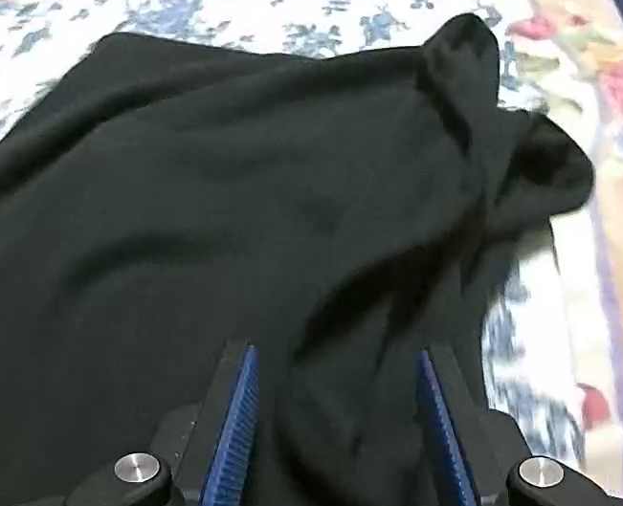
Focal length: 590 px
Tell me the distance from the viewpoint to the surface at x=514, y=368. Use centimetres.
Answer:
17.9 centimetres
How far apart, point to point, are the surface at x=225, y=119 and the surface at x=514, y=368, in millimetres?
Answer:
138 millimetres
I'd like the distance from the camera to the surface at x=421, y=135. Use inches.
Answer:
7.8 inches
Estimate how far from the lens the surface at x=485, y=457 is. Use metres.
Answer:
0.082 metres
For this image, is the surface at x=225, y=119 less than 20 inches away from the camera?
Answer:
Yes
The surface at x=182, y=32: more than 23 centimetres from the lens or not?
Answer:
Yes
